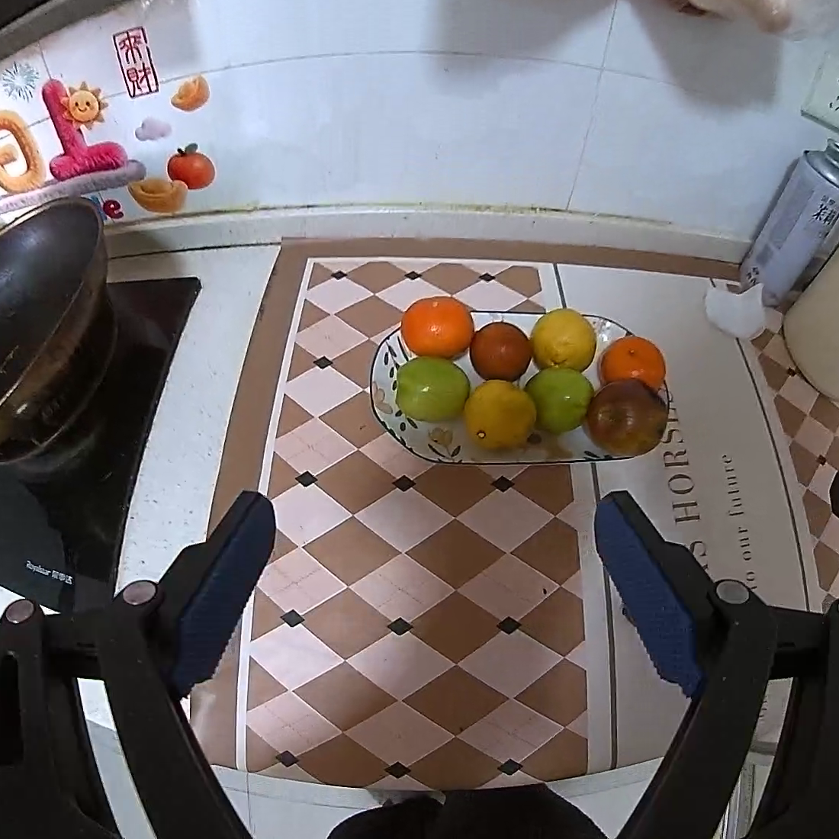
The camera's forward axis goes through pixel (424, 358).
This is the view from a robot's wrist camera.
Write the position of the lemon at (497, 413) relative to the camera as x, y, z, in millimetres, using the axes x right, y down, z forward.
[50, 36, 358]
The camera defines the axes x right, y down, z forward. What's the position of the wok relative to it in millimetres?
[-447, -125, 390]
